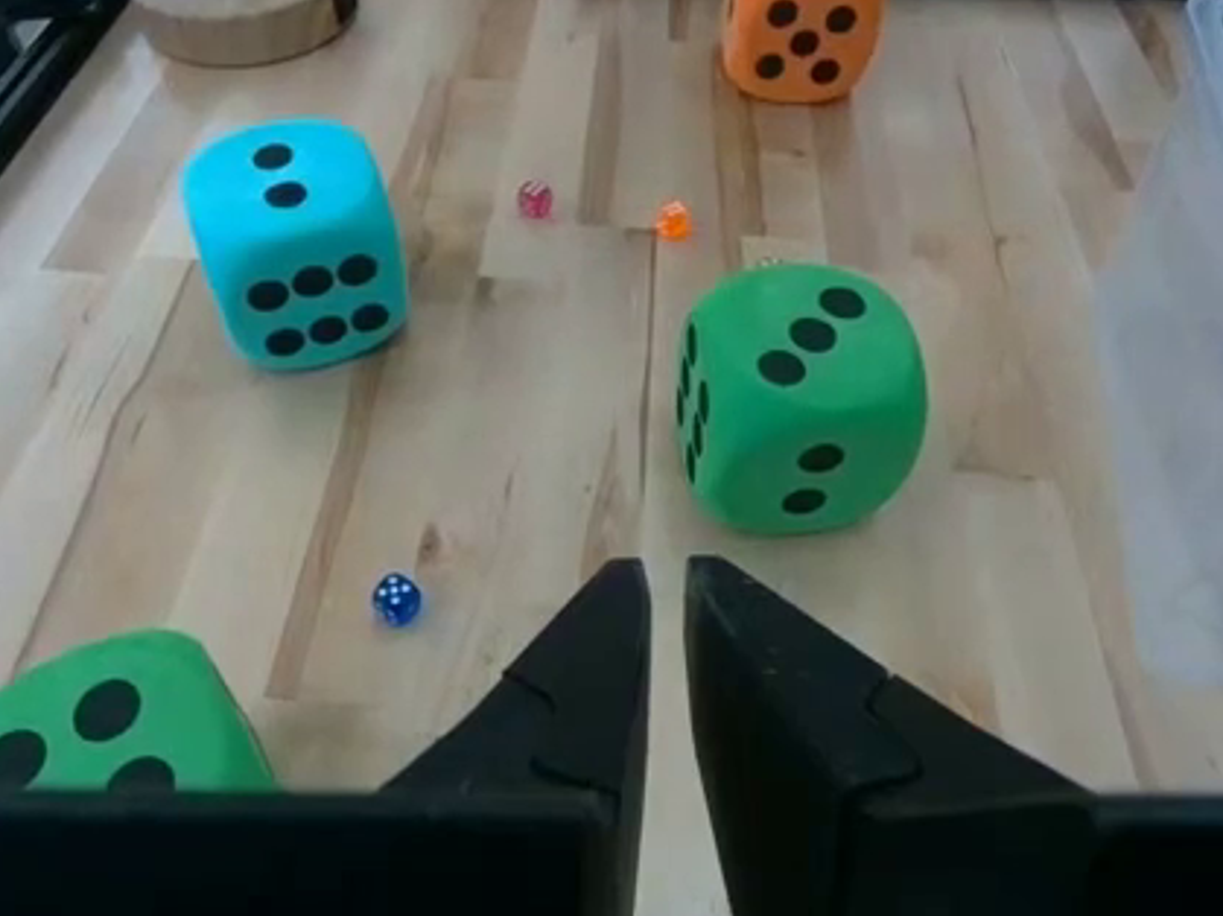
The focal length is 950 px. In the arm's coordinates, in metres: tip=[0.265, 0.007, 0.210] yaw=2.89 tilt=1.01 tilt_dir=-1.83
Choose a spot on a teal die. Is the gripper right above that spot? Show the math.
Teal die: pixel (287, 193)
Spot straight below the gripper: below the image
Error right in the image ≈ -0.130 m
Error up in the image ≈ 0.261 m
Image right, in the arm's axes = (cos(yaw), sin(yaw)) = (cos(2.89), sin(2.89)) = (-0.969, 0.249)
Image up, in the arm's axes = (-sin(yaw), cos(yaw)) = (-0.249, -0.969)
Move = error right * image right + error up * image up = -0.130 * (-0.969, 0.249) + 0.261 * (-0.249, -0.969) = (0.061, -0.285) m
Target = tip + move = (0.265, 0.007) + (0.061, -0.285) = (0.326, -0.278) m
Distance to move = sqrt(0.061^2 + (-0.285)^2) = 0.291 m
Lined up (within 0.02 m)? 0.291 >= 0.02, so no
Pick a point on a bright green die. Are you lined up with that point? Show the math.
Bright green die: pixel (798, 348)
Spot straight below the gripper: below the image
Error right in the image ≈ 0.067 m
Error up in the image ≈ 0.176 m
Image right, in the arm's axes = (cos(yaw), sin(yaw)) = (cos(2.89), sin(2.89)) = (-0.969, 0.249)
Image up, in the arm's axes = (-sin(yaw), cos(yaw)) = (-0.249, -0.969)
Move = error right * image right + error up * image up = 0.067 * (-0.969, 0.249) + 0.176 * (-0.249, -0.969) = (-0.109, -0.154) m
Target = tip + move = (0.265, 0.007) + (-0.109, -0.154) = (0.156, -0.147) m
Distance to move = sqrt((-0.109)^2 + (-0.154)^2) = 0.189 m
Lined up (within 0.02 m)? 0.189 >= 0.02, so no
